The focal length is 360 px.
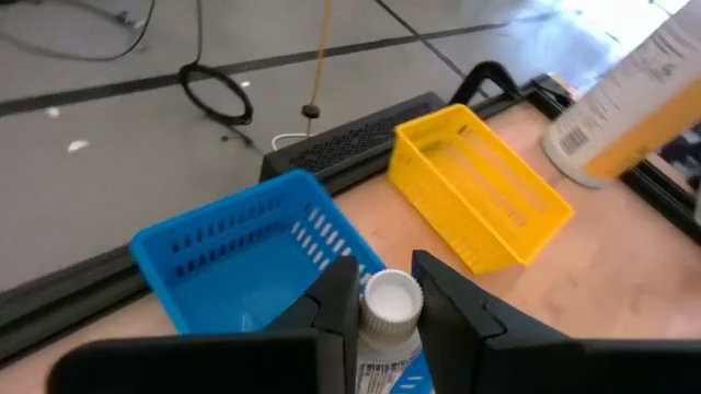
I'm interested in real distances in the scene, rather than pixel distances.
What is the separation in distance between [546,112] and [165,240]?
56.9 centimetres

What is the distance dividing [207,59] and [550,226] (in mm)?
1743

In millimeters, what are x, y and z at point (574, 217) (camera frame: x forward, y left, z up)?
(423, -266, -20)

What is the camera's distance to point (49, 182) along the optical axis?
3.497 ft

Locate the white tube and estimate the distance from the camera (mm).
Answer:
(390, 322), 89 mm

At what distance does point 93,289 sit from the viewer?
19.5 centimetres

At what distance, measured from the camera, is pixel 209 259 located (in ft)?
0.733

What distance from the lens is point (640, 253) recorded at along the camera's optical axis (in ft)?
1.400

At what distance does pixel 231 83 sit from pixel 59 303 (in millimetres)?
1225

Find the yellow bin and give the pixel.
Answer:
[481,203]

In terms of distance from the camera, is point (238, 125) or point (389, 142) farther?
point (238, 125)

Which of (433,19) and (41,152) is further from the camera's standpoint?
(433,19)

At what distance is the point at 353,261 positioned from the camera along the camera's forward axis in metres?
0.098

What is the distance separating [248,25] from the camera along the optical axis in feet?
6.387

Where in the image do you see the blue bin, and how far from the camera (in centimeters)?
(237, 257), 24.3 centimeters

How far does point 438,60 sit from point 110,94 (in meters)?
2.000

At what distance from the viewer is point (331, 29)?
7.329ft

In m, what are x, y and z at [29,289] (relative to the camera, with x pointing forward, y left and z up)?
(0.193, 0.179, -0.049)

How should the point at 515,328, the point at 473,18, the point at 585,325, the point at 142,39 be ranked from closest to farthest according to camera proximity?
the point at 515,328, the point at 585,325, the point at 142,39, the point at 473,18

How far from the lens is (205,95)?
4.809 ft
